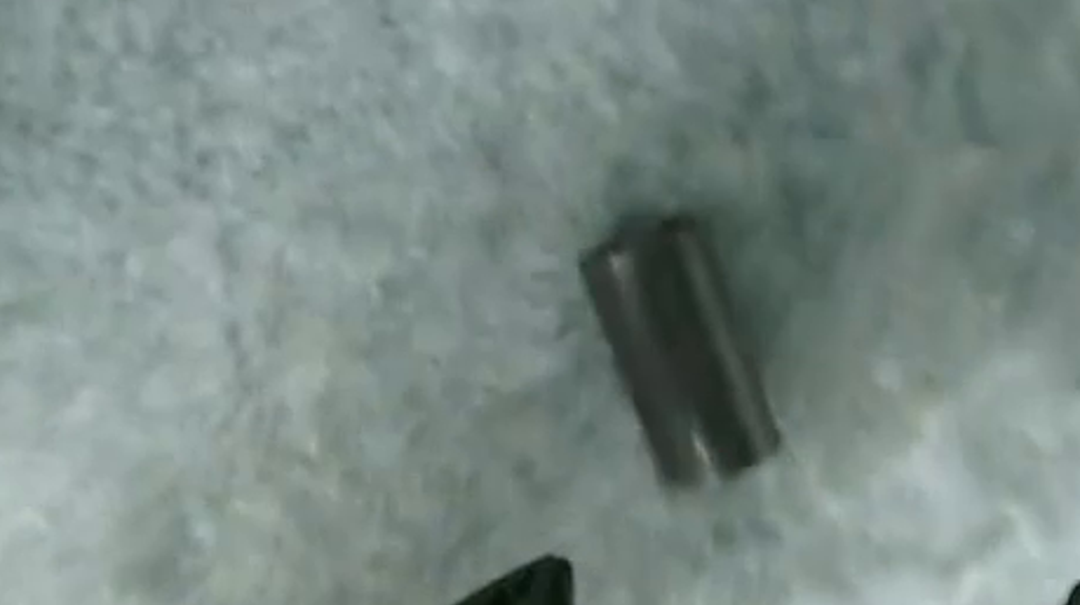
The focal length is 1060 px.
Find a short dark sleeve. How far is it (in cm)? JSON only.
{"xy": [684, 348], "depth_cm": 14.5}
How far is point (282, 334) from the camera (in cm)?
14.8
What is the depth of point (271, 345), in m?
0.148
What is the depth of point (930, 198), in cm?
15.8
